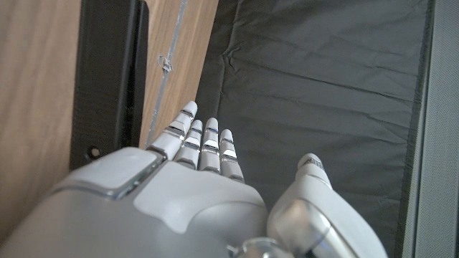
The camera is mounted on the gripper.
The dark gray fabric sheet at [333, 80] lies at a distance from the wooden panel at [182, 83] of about 56.2 centimeters.
